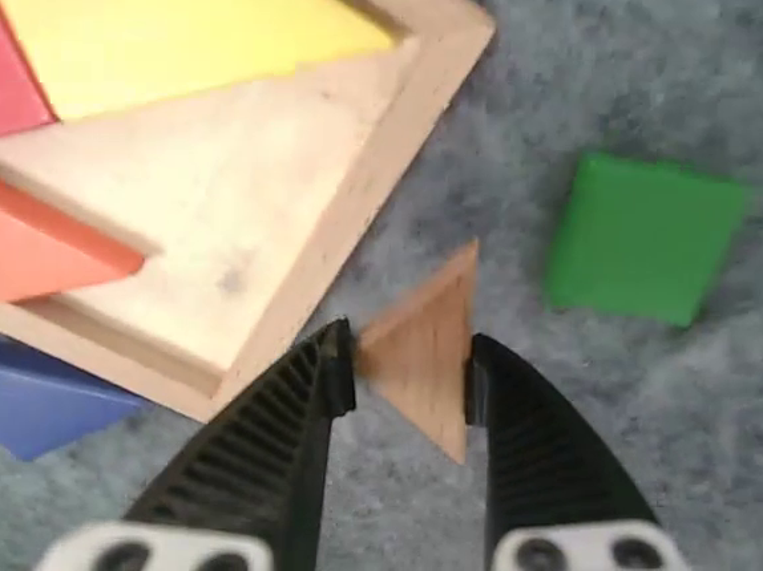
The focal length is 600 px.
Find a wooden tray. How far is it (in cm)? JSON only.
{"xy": [246, 246], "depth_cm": 14.7}
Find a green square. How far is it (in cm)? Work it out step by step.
Pixel: (645, 231)
Opposite edges: (562, 220), (718, 266)
Size in the image = √((718 - 562)² + (266 - 220)²) = 163 px
Physical size ≈ 3.6 cm
Distance from the camera = focal length · physical size / size in the image = 600 · 3.6 / 163 = 13.3 cm
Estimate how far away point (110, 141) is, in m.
0.136
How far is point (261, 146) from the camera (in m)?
0.135
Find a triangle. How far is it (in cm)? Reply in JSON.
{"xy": [125, 20], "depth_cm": 11.7}
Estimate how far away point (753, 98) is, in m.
0.127
